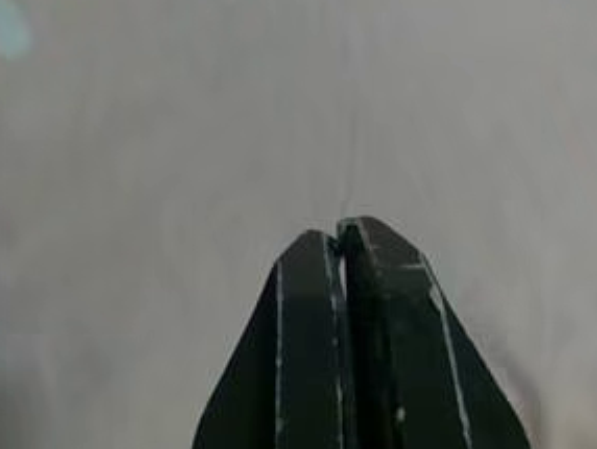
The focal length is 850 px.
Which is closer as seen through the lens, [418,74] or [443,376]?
[443,376]

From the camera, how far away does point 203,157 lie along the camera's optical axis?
260mm

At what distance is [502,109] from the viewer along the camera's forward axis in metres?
0.262

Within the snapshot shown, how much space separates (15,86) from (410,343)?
216mm

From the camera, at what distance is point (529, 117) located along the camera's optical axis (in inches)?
10.29

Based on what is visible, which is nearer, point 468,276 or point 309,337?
point 309,337

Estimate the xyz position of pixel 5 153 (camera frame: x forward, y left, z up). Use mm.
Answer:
(255, 88, 22)

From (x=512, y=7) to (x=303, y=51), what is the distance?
0.074 meters

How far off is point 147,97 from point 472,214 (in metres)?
0.106

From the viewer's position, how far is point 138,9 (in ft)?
0.906

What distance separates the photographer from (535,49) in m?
0.276

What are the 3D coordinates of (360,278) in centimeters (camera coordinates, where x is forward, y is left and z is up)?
(9.1, -0.7, -0.6)

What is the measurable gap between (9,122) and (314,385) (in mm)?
209

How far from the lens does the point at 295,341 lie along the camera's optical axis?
8.1 centimetres

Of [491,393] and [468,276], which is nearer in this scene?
[491,393]

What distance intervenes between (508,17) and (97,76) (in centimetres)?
13.6

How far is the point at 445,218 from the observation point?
242mm

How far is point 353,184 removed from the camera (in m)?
0.246

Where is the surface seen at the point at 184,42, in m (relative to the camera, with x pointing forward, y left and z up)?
(0.273, 0.037, 0.059)

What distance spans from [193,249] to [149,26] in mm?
78

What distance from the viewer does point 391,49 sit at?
0.271m
